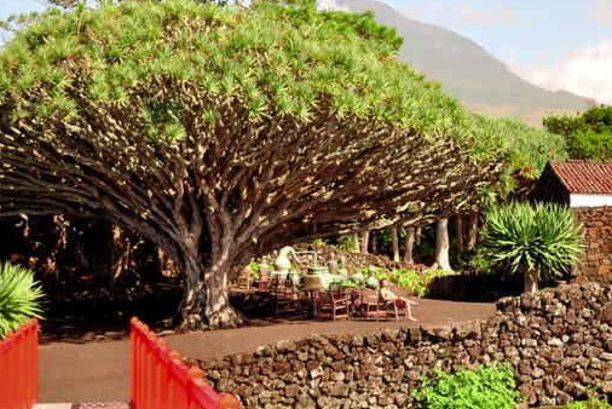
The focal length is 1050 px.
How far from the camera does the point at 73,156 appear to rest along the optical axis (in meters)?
25.6

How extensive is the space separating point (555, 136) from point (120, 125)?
44.3 metres

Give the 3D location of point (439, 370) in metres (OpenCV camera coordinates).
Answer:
(2.68, 3.34, 20.96)

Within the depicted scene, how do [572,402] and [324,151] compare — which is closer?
[572,402]

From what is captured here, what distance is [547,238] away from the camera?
31985 millimetres

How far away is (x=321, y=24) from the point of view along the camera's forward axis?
90.0ft

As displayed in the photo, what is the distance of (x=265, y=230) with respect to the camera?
27.8 metres

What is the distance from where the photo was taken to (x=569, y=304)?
22.0m

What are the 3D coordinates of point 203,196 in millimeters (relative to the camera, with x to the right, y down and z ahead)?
(-2609, -199, 27153)

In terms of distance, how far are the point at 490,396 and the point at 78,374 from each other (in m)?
8.35

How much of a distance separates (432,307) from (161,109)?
37.3 feet

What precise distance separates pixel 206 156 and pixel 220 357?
660 cm

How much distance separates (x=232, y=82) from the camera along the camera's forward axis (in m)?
22.4

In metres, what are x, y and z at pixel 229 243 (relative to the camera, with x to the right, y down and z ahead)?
(-1.96, 1.01, 27.01)

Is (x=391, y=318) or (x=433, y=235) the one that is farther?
(x=433, y=235)

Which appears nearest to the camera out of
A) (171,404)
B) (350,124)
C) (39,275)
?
(171,404)

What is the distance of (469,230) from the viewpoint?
51.9 metres

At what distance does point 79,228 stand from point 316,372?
671 inches

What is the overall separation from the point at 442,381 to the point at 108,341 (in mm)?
8854

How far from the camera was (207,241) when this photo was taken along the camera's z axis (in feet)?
96.3

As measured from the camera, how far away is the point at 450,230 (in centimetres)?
5486

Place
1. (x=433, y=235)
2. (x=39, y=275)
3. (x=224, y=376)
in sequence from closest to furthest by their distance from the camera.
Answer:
(x=224, y=376), (x=39, y=275), (x=433, y=235)
